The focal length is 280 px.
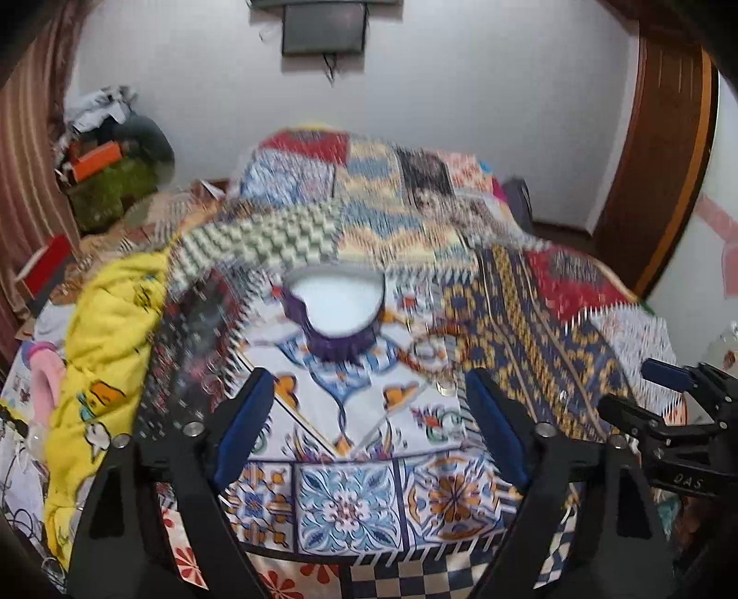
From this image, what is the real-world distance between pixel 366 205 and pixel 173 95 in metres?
1.556

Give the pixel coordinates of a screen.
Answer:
[325, 27]

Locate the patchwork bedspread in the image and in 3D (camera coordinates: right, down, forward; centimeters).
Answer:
(350, 502), at (-1.3, 13.1, 14.6)

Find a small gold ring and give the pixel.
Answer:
(445,390)

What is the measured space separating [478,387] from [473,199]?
67.6cm

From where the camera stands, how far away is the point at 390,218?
1.225 feet

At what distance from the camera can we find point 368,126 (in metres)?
1.304

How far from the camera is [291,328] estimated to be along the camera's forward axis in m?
0.260

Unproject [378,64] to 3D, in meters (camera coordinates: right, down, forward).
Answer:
(0.042, -1.163, 1.065)

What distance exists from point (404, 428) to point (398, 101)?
4.978 feet

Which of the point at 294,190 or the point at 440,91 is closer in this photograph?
the point at 294,190

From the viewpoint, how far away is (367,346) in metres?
0.238

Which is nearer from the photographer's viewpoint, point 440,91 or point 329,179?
point 329,179

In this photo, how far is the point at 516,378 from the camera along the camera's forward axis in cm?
22.4

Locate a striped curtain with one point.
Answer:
(27, 152)

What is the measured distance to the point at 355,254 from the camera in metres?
0.336

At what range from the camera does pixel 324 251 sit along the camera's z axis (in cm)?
33.6

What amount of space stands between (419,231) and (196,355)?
300mm

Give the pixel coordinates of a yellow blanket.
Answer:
[110,349]

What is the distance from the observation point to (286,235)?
1.105 feet

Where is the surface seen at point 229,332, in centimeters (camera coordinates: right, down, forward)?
(-14.3, 3.7, 26.3)

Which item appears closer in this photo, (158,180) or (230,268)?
(230,268)

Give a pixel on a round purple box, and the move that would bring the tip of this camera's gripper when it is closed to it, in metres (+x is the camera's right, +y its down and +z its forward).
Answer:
[336,308], offset (-0.030, -0.024, 0.126)
